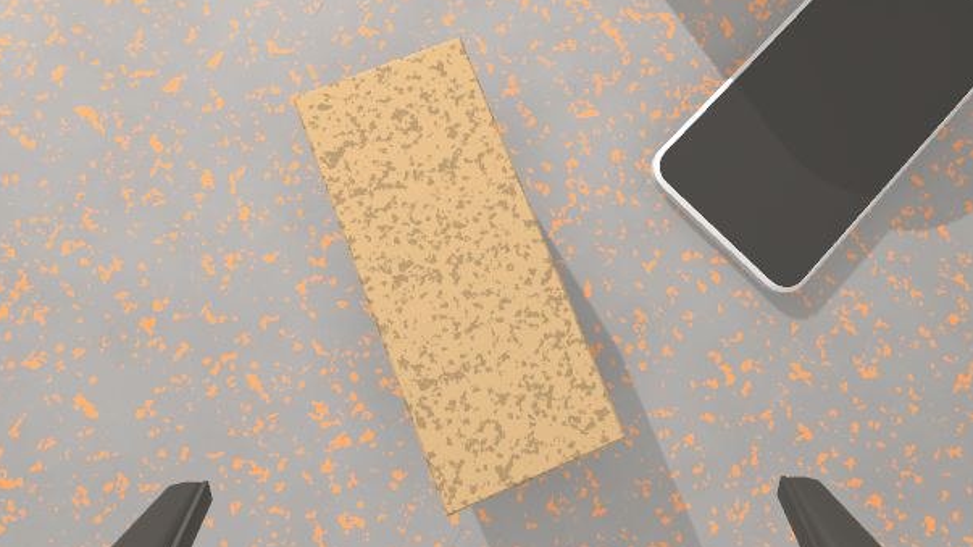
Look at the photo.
How far away along the pointing direction is the phone from the gripper fingertips? Answer in millimetres.
=> 190 mm
Sideways, where's the box @ (457, 275) compared to the fingertips? Answer in millimetres.
=> left: 12 mm
which way to nudge the arm for the phone, left or right
=> right
left or right of the gripper, the point at (194, 431)?
=> left
